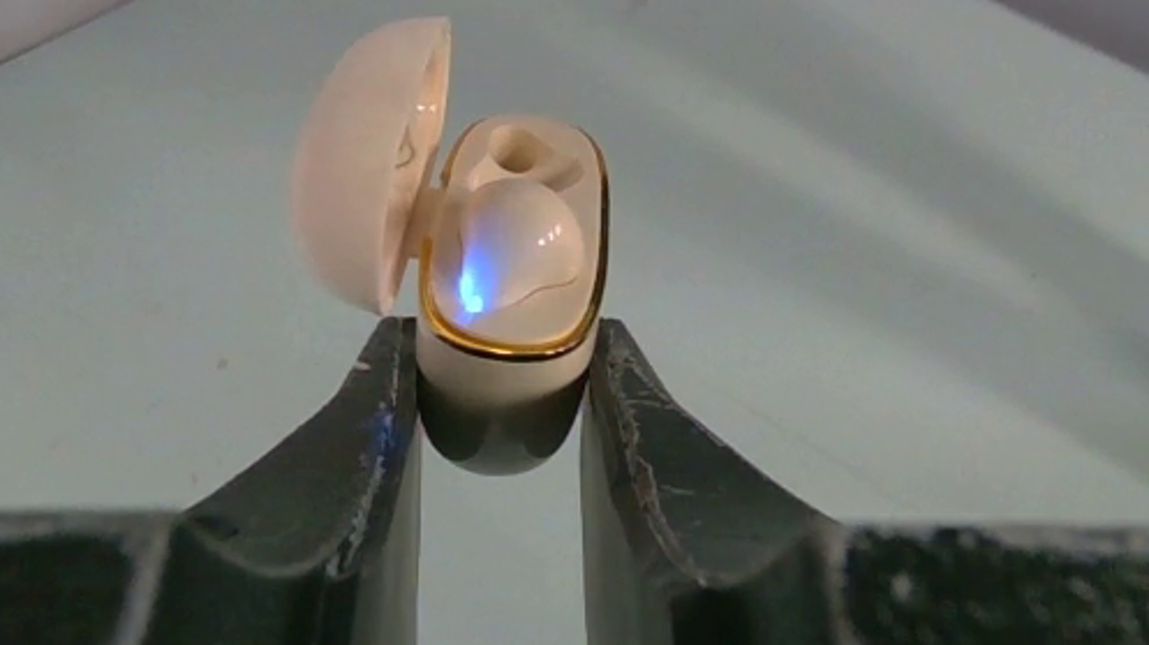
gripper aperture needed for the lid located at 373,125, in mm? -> 16 millimetres.
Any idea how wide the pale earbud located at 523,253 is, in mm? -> 14 millimetres.
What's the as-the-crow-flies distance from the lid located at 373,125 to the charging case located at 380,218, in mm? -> 12 millimetres.
